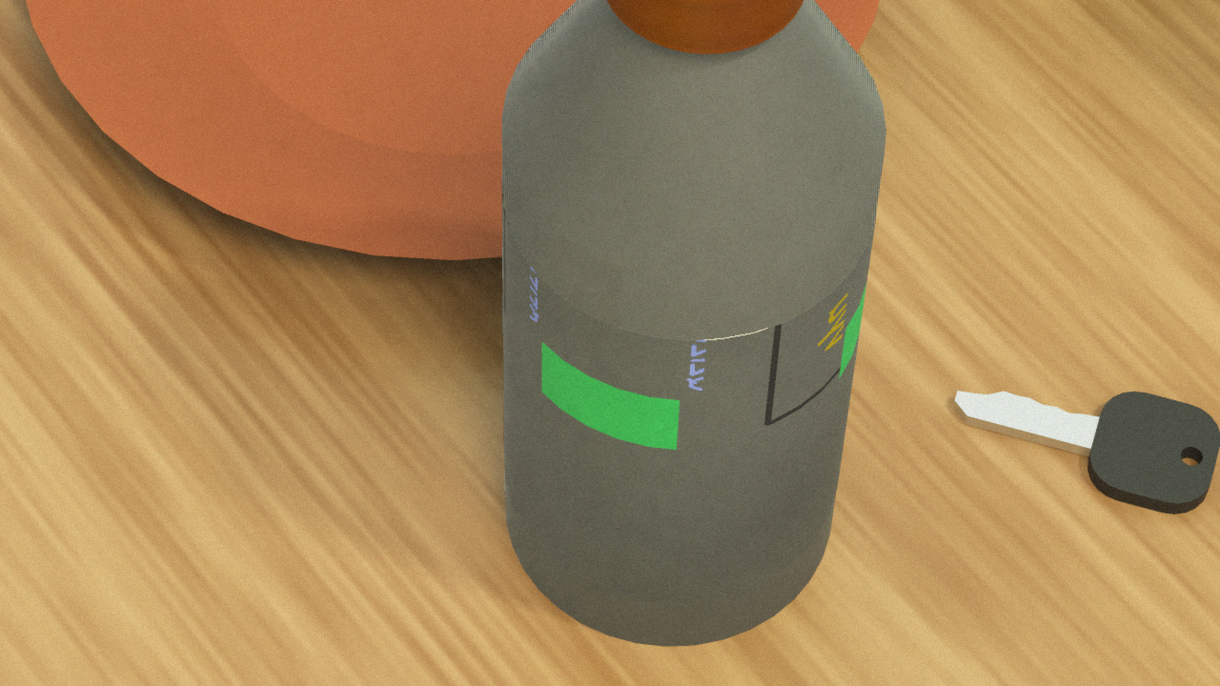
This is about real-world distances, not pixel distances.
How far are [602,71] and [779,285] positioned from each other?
4.3cm

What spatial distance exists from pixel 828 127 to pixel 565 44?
0.041 metres

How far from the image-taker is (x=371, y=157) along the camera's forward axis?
63.4cm

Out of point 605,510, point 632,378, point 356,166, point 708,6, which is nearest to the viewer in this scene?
point 708,6

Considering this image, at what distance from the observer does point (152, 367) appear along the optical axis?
0.613 metres

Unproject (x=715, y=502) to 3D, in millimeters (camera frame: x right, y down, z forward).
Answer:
(17, 26, 544)

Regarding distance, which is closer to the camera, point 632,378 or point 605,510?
point 632,378

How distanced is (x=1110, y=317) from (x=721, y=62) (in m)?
0.170

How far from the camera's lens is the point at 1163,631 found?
586 millimetres

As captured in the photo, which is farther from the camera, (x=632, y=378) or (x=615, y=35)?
(x=632, y=378)

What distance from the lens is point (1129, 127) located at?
650mm

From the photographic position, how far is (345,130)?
64.1 cm

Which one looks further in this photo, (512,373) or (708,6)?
(512,373)

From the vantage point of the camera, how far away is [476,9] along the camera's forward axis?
2.161 ft

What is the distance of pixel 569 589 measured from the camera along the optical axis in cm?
57.7

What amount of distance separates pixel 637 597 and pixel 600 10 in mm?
124

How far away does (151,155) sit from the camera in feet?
2.019

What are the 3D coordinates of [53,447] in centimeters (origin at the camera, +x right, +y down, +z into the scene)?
(-10.0, 1.9, 60.3)

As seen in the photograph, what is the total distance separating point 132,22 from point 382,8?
5.0 cm

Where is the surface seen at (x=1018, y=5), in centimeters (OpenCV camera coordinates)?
(8.1, -6.7, 66.8)

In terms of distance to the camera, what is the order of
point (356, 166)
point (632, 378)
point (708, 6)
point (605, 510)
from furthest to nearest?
point (356, 166)
point (605, 510)
point (632, 378)
point (708, 6)

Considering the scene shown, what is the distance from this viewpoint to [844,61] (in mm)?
499

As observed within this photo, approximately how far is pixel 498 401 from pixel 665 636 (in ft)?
0.194
